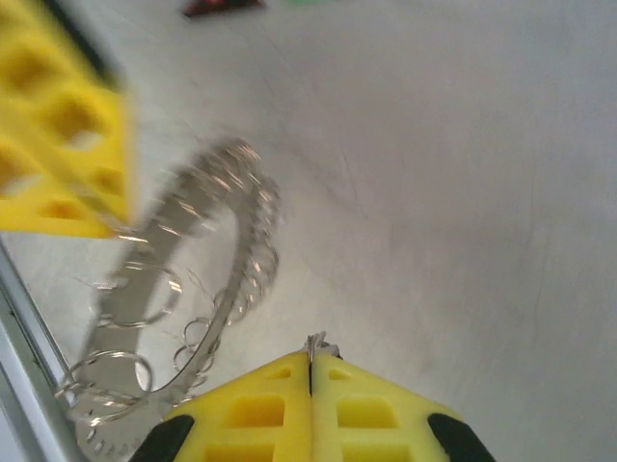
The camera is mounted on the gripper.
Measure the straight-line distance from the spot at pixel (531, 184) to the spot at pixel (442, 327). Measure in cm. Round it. I get 12 cm.
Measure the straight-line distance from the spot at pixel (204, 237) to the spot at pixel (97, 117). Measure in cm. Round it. I get 17 cm.
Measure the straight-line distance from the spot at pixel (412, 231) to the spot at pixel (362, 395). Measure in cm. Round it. I get 19 cm.
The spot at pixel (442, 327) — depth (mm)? Depth: 231 mm.
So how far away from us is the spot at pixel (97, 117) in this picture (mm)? The spot at pixel (97, 117) sits about 87 mm away.
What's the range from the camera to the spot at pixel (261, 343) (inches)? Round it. 9 in, roughly.
